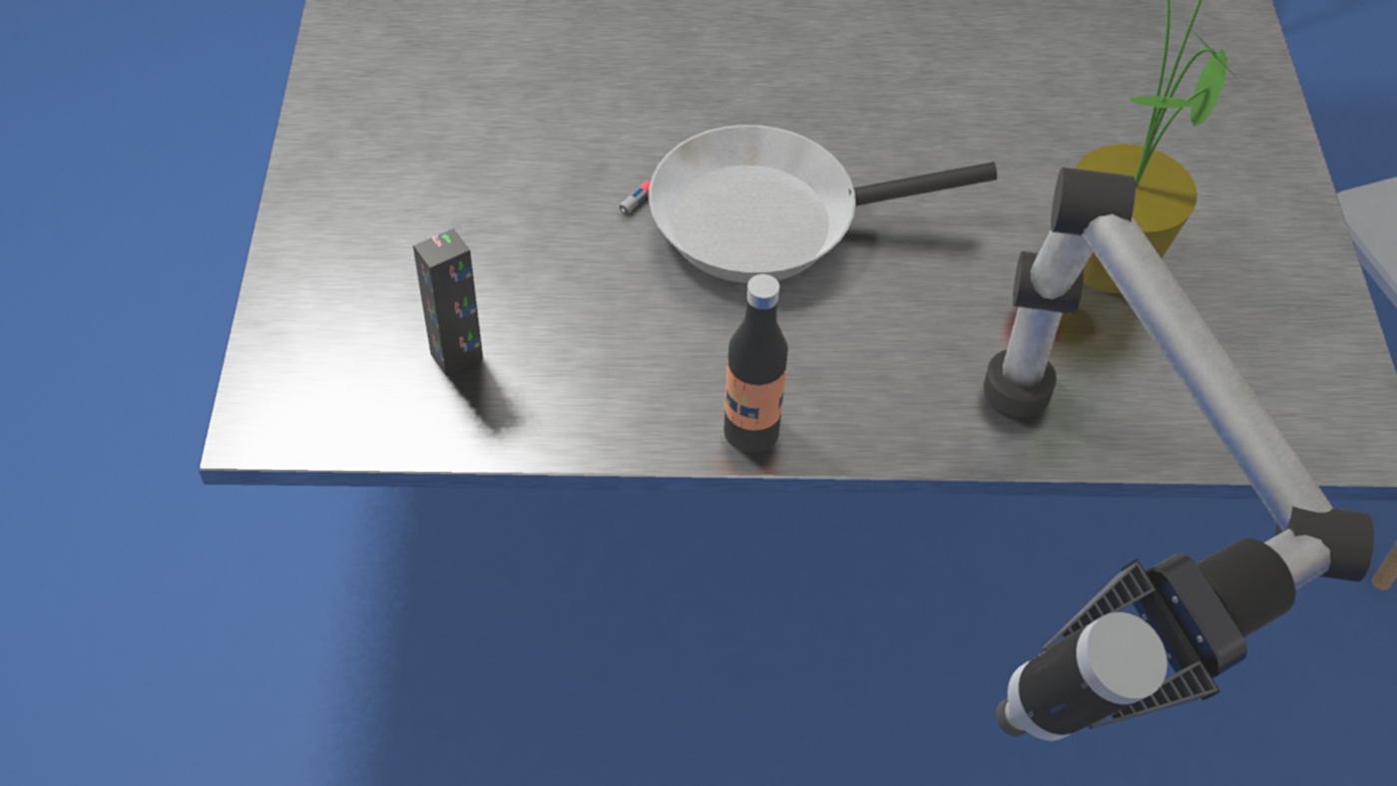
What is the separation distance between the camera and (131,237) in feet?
9.689

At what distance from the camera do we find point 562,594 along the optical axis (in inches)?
99.31

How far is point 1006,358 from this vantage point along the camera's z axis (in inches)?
69.71

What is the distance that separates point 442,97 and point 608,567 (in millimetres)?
813

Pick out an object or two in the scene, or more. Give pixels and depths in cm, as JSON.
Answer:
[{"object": "box", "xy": [449, 301], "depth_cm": 172.6}, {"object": "bottle", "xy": [756, 371], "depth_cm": 165.0}]

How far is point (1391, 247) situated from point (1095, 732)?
81.5 centimetres

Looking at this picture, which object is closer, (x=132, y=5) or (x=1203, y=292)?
(x=1203, y=292)

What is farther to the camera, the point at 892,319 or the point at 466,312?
the point at 892,319

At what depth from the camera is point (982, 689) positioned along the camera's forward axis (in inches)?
96.10

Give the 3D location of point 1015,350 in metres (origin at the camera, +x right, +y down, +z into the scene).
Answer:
(0.332, -0.044, 1.743)

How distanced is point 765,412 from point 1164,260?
1.839 ft

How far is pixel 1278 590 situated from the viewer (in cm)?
127.5

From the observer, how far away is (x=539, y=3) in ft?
7.230

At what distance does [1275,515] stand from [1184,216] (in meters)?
0.554

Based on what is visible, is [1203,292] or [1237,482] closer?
[1237,482]

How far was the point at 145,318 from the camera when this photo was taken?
283.9 centimetres

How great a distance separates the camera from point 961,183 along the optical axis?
6.339 ft

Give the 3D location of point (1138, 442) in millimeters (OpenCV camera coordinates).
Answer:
(471, 53, 1779)
